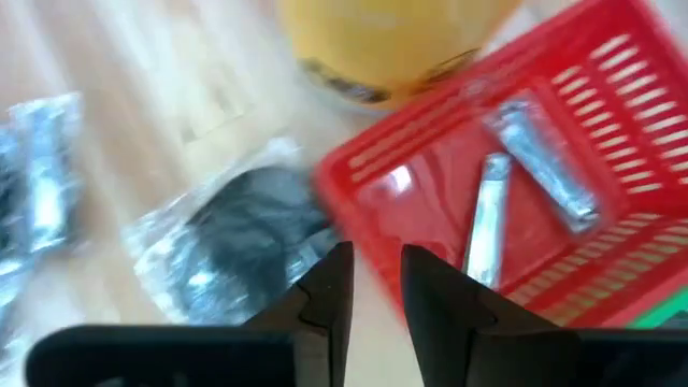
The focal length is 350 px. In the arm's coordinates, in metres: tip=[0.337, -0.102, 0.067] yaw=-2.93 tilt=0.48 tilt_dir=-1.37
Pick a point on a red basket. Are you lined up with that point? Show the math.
Red basket: pixel (517, 128)
Spot straight below the gripper: (372, 251)
Error right in the image ≈ 0.083 m
Error up in the image ≈ 0.065 m
Image right, in the arm's axes = (cos(yaw), sin(yaw)) = (cos(-2.93), sin(-2.93)) = (-0.978, -0.210)
Image up, in the arm's axes = (-sin(yaw), cos(yaw)) = (0.210, -0.978)
Move = error right · image right + error up · image up = 0.083 · (-0.978, -0.210) + 0.065 · (0.210, -0.978) = (-0.068, -0.081) m
Goal = tip + move = (0.337, -0.102) + (-0.068, -0.081) = (0.269, -0.183) m
Distance to move = √((-0.068)² + (-0.081)²) = 0.106 m
Lined up (within 0.02 m)? 0.106 ≥ 0.02, so no
